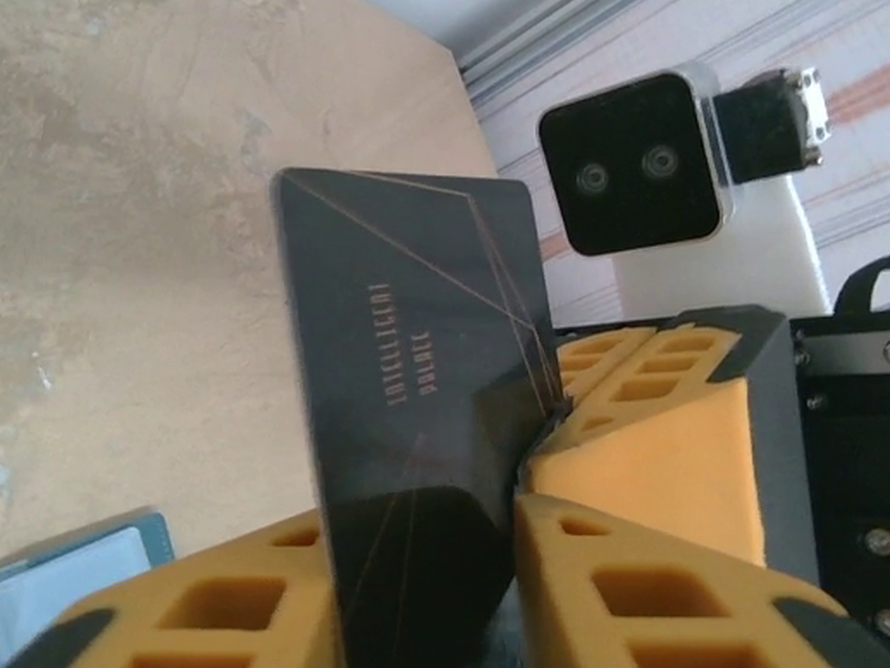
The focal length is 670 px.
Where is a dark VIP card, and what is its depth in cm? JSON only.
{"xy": [414, 272], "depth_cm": 8.4}
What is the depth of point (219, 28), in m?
0.477
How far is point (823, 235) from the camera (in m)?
0.661
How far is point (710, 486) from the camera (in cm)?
9.8
